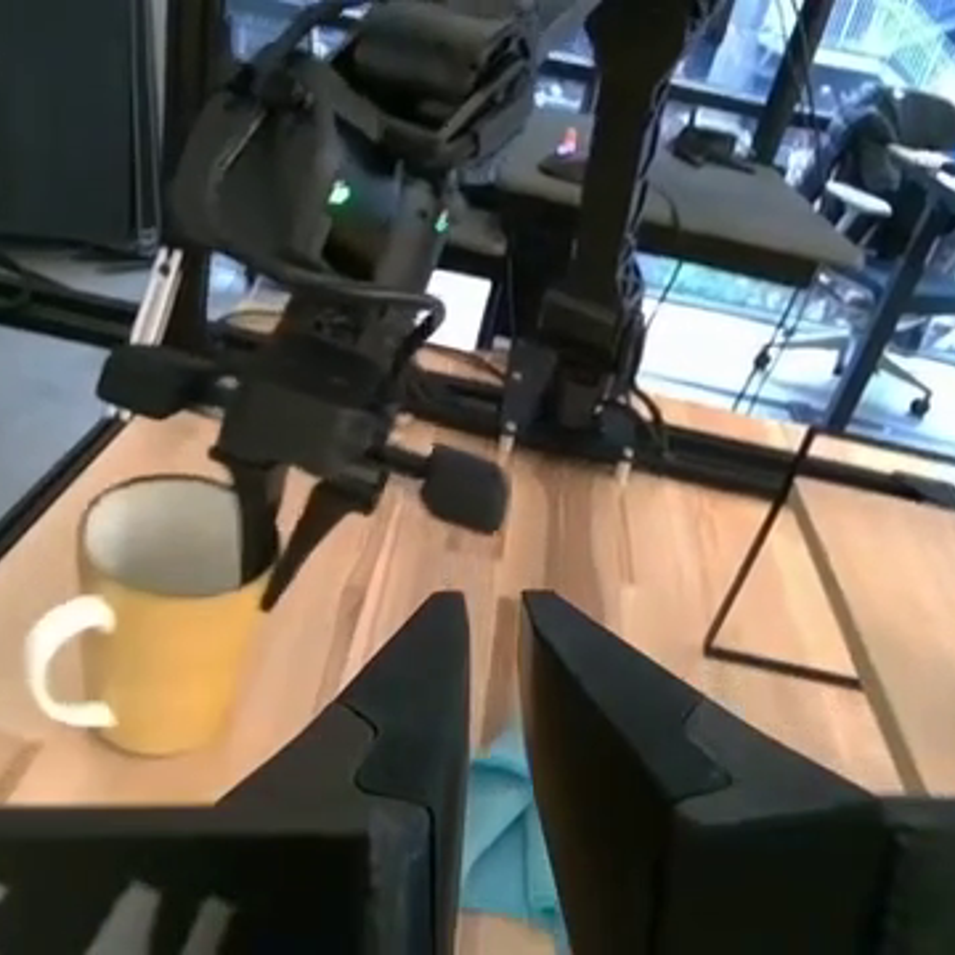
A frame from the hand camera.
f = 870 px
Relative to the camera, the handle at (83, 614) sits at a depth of 376 millimeters.
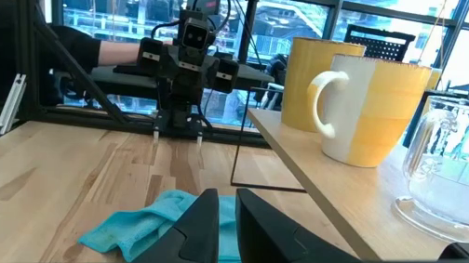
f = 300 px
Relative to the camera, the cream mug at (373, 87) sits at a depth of 266 millimeters.
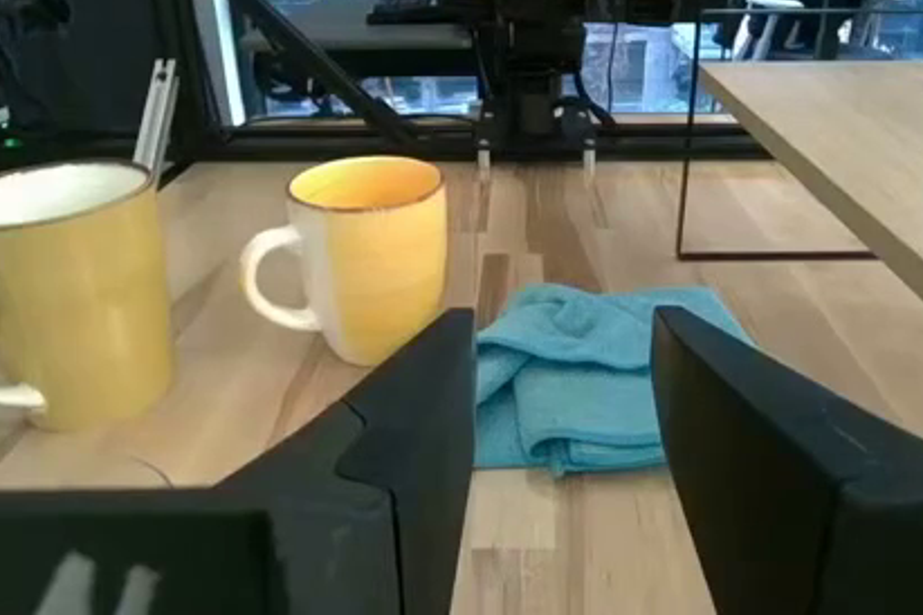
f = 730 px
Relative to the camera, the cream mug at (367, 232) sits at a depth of 370 millimeters.
